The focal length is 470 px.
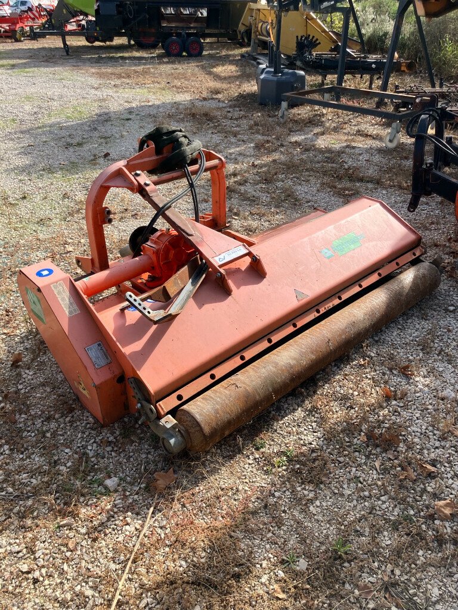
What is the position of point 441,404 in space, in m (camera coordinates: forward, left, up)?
(3.10, -1.40, -0.65)

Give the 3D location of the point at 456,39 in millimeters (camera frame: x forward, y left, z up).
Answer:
(12234, -5911, 6903)

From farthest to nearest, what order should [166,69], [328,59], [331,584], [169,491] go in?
[166,69], [328,59], [169,491], [331,584]

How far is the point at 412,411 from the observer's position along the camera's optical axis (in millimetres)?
3064

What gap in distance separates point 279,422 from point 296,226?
1711 millimetres

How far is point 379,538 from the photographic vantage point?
7.78 ft

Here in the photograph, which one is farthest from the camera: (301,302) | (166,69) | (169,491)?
(166,69)

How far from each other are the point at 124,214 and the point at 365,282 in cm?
338

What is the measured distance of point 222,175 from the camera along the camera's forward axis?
3.67 meters

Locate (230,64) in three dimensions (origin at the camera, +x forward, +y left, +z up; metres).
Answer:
(15.21, -0.05, 7.79)

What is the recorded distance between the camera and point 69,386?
10.9 ft

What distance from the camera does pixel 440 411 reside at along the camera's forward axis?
3049 mm

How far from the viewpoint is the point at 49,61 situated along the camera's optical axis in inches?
629

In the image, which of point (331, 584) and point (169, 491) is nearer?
point (331, 584)

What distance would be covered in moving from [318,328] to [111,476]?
1575 millimetres

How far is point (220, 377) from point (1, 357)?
1.89 meters

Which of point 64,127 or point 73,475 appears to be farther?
point 64,127

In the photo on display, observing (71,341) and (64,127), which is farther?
(64,127)

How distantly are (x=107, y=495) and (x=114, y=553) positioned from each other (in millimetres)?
341

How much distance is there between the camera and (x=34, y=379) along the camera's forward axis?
135 inches

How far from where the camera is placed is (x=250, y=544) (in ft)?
7.75

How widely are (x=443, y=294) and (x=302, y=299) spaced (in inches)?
66.5

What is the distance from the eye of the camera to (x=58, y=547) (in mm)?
2379
